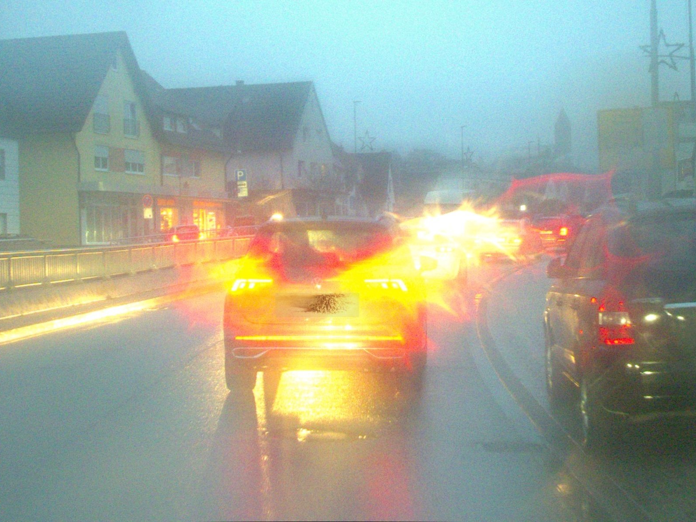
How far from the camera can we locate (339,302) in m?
12.7

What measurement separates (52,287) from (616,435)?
1775 cm

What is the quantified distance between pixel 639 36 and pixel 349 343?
2446 cm

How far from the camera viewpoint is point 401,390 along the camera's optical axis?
41.4 feet

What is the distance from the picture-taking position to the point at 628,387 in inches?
359

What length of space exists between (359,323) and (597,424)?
3.24m

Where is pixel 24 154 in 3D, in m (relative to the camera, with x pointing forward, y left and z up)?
(76.13, 16.61, 5.41)

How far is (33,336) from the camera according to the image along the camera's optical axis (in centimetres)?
2077

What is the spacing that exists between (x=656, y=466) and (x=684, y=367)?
2.23 ft

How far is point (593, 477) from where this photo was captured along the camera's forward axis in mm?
9356

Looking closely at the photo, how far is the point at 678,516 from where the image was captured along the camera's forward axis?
7988 mm

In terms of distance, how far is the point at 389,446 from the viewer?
10.6m

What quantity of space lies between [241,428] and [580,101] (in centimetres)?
2507

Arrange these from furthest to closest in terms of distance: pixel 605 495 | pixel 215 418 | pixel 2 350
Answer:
pixel 2 350, pixel 215 418, pixel 605 495

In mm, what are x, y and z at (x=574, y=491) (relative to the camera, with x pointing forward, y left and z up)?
(8917, -1352, -1363)

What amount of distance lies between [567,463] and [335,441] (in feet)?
5.57

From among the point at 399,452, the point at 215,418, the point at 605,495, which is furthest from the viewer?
the point at 215,418

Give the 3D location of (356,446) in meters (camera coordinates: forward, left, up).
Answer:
(10.44, -0.06, -1.29)

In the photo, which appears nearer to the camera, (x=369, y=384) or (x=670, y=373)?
(x=670, y=373)

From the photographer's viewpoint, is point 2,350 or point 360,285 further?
point 2,350

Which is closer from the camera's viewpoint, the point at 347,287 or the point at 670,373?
the point at 670,373

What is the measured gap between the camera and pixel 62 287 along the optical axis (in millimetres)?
26254

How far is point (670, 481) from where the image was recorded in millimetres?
9030
